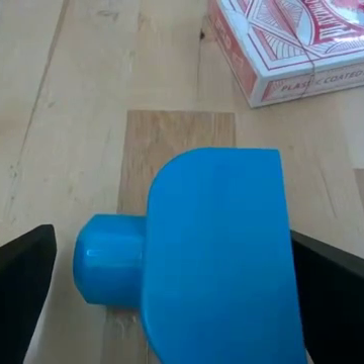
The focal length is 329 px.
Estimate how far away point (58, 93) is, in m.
0.15
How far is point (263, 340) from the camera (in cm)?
7.3
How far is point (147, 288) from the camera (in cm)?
7.9
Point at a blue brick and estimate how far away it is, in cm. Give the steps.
Pixel: (214, 252)
Edge pixels: (73, 279), (291, 250)
Size in the image = √((291 − 73)² + (279 − 250)²) = 220 px
Real size ≈ 6.0 cm
Depth = focal length × real size ÷ size in the image = 329 × 6.0 ÷ 220 = 9.0 cm
